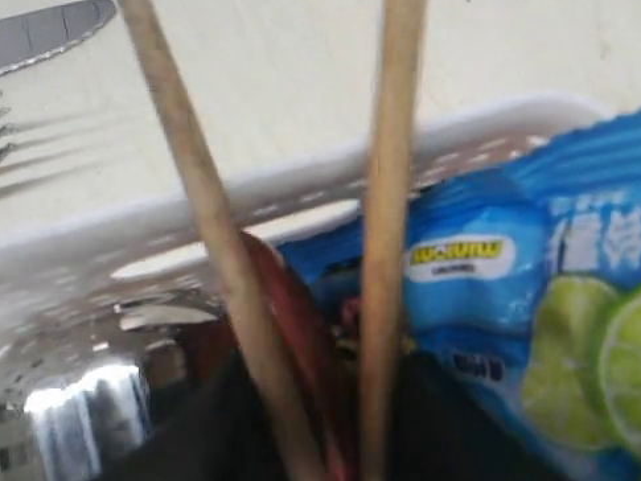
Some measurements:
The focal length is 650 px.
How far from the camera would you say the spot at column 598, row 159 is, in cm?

8.5 centimeters

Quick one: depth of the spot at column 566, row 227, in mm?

87 millimeters

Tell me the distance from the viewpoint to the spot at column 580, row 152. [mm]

88 millimeters

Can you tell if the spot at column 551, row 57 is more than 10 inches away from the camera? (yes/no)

no

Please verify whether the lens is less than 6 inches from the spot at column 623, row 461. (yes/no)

yes

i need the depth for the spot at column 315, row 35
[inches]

8.3 inches

